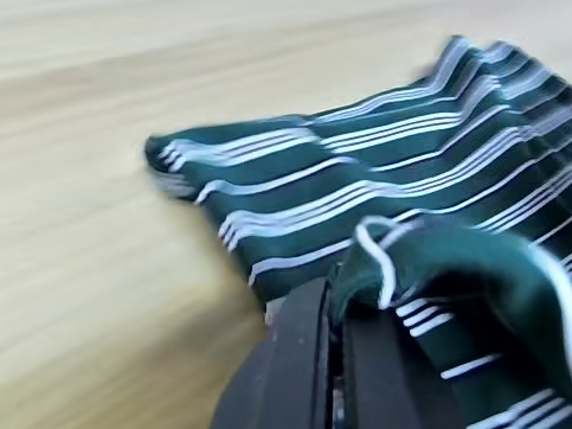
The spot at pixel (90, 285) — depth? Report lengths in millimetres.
145 mm.
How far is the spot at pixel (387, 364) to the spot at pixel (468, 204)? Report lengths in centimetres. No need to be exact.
13 cm.
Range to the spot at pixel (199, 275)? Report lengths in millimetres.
152 mm.
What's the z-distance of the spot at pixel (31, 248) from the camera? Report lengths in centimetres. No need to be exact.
15 cm.
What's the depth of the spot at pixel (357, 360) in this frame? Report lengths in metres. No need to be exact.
0.06 m.
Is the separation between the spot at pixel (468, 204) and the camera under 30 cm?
Yes.
